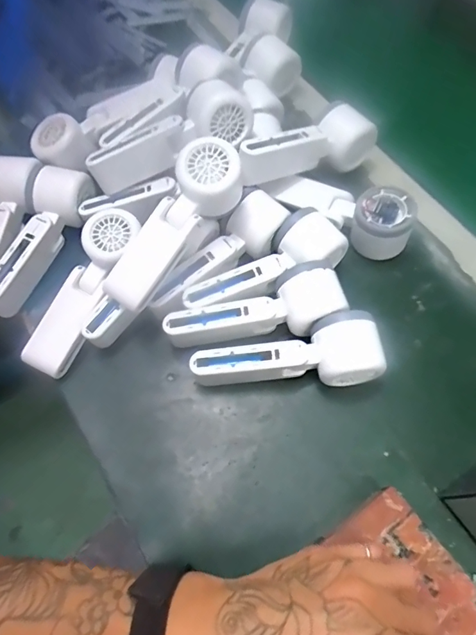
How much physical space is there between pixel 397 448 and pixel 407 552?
0.290 ft

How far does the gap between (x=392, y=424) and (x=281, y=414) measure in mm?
99

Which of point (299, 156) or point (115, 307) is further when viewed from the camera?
point (299, 156)

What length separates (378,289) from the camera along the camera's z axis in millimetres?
456

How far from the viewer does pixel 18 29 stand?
455 mm

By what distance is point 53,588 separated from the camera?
0.275 metres

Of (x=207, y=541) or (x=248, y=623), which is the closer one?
(x=248, y=623)

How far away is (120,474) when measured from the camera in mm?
380

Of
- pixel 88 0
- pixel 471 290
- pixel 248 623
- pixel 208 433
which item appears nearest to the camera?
pixel 248 623

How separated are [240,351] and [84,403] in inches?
5.90

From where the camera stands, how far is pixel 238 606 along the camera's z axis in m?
0.259

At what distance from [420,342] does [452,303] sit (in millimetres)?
55

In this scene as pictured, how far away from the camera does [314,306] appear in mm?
402

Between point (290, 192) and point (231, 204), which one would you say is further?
point (290, 192)

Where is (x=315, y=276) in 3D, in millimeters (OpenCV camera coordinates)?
(70, -37, 401)

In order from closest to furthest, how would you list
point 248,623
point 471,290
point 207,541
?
point 248,623 < point 207,541 < point 471,290

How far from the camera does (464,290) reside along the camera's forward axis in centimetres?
44.3

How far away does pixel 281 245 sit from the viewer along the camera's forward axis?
43.1cm

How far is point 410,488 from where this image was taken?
375 mm

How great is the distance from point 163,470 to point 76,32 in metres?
0.501

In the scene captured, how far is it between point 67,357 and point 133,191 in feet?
0.584

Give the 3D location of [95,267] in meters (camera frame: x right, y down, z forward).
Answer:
(-0.136, -0.048, 0.427)

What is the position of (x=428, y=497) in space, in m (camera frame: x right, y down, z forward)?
(0.158, 0.150, 0.372)
